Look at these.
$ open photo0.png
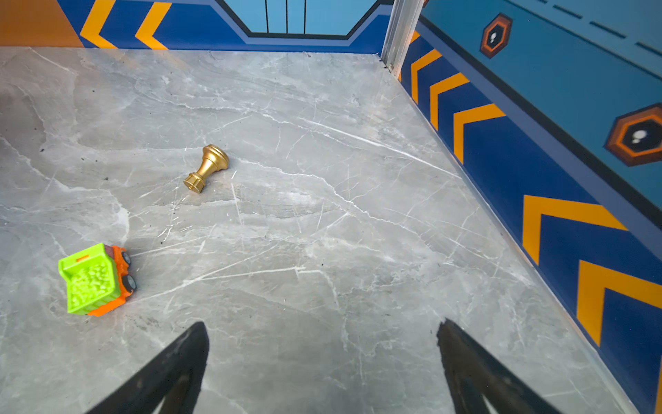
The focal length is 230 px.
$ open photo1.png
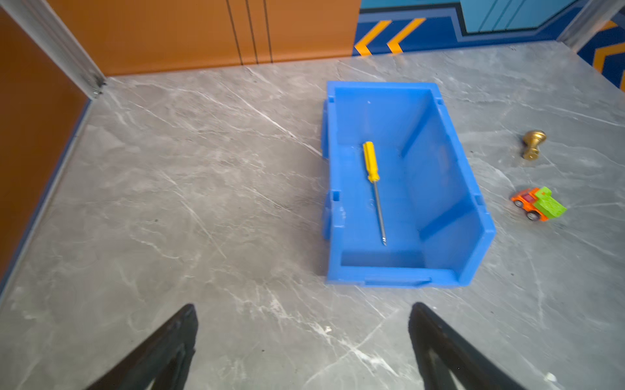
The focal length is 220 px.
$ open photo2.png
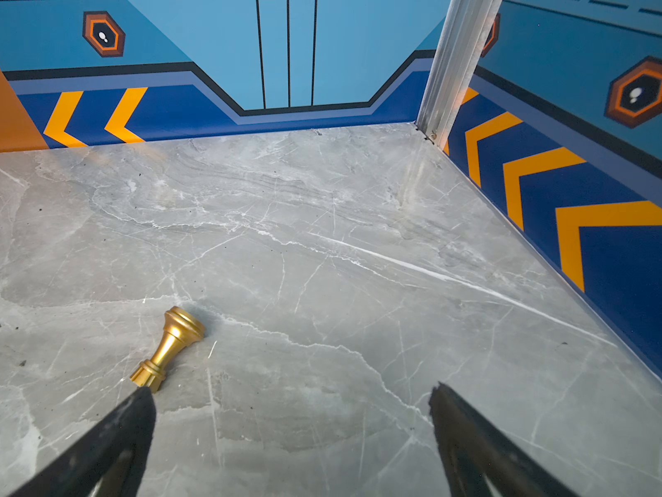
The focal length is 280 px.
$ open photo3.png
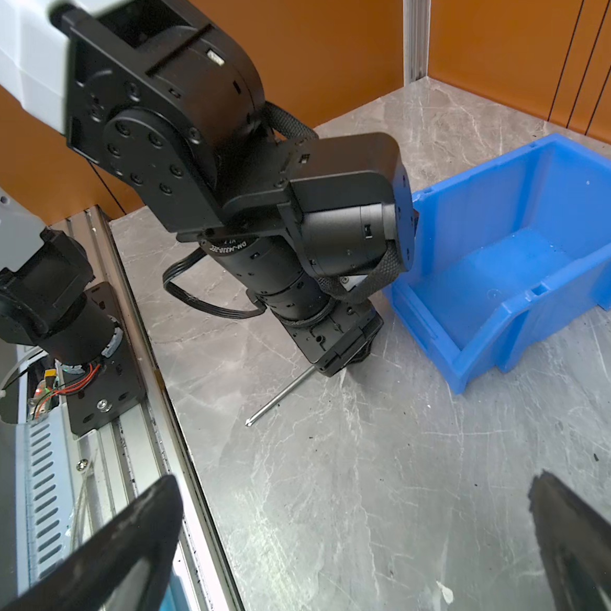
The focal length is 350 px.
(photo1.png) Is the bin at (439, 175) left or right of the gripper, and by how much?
Right 0.172 m
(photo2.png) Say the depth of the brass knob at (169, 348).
About 0.175 m
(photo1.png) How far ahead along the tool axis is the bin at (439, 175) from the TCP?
About 0.192 m
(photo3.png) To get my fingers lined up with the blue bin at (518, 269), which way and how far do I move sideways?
Right 0.198 m
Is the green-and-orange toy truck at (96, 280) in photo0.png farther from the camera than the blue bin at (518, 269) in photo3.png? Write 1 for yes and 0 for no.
0
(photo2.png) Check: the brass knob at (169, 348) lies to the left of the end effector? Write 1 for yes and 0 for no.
1
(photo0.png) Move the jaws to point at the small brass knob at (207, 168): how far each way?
Left 0.118 m, up 0.007 m
